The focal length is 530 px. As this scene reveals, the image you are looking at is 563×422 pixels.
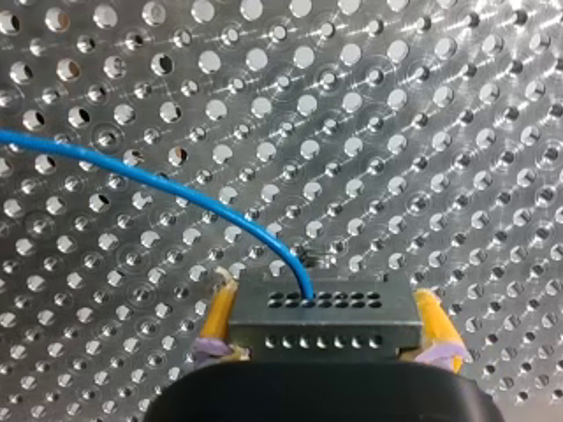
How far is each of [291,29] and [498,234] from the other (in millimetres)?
139

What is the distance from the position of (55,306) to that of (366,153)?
6.88 inches

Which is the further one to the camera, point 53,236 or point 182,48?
point 53,236

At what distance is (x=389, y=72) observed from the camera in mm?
228

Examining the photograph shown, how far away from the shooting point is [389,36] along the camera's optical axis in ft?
0.73

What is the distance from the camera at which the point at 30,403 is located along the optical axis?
0.988ft

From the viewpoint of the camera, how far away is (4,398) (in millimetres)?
300

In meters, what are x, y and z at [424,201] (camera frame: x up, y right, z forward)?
(0.005, 0.068, 0.249)

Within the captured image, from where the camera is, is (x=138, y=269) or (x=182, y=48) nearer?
(x=182, y=48)

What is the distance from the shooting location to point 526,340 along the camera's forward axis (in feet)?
0.90

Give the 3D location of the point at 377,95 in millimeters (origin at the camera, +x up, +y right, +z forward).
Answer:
(51, 42, 232)

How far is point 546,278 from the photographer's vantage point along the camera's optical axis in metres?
0.26

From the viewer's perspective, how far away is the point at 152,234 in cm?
26.1

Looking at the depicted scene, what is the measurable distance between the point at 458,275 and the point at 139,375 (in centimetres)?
17.9

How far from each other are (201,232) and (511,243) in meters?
0.15

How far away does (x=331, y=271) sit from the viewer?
26.3 cm
